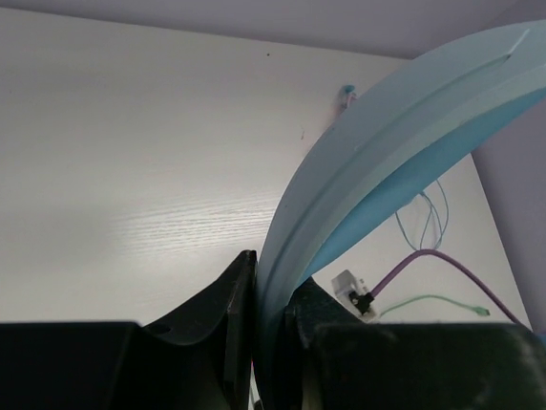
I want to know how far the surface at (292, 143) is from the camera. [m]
The depth of the surface at (292, 143) is 0.643 m.
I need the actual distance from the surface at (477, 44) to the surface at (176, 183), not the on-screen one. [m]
Measured in 3D, the distance from the surface at (477, 44) to the surface at (176, 183) is 0.482 m.
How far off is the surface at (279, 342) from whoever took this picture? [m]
The surface at (279, 342) has a depth from the camera of 0.098 m.
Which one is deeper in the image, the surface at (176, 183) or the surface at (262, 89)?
Given the surface at (262, 89) and the surface at (176, 183), the farther one from the lens is the surface at (262, 89).
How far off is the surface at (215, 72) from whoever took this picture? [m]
The camera is separated from the surface at (215, 72) by 0.619 m.
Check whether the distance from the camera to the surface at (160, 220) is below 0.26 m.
No
